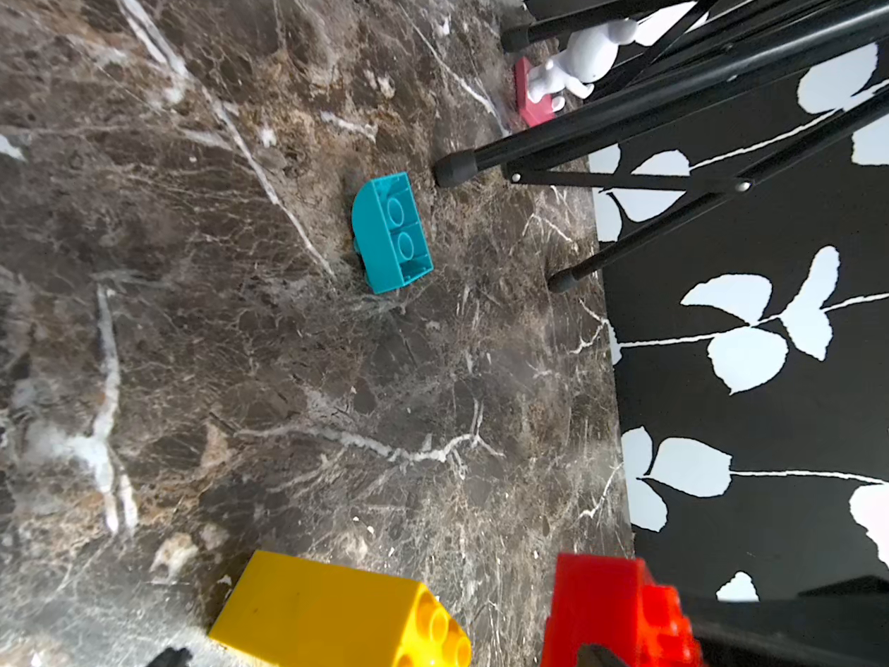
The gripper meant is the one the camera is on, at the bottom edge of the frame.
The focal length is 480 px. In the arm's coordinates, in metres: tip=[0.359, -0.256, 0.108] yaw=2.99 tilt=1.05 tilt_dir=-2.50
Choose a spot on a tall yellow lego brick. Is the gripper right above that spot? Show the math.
Tall yellow lego brick: at (348, 634)
Spot straight below the gripper: (158, 605)
Offset right in the picture ≈ 0.025 m
Offset up in the picture ≈ -0.004 m
Picture right, in the arm's axes = (cos(yaw), sin(yaw)) = (cos(2.99), sin(2.99)) = (-0.989, 0.151)
Picture up, in the arm's axes = (-sin(yaw), cos(yaw)) = (-0.151, -0.989)
Move = offset right * picture right + offset up * picture up = 0.025 * (-0.989, 0.151) + (-0.004) * (-0.151, -0.989) = (-0.024, 0.008) m
New position = tip + move = (0.359, -0.256) + (-0.024, 0.008) = (0.335, -0.248) m
Distance to move = sqrt((-0.024)^2 + 0.008^2) = 0.025 m
Lined up (within 0.02 m)? 0.025 >= 0.02, so no
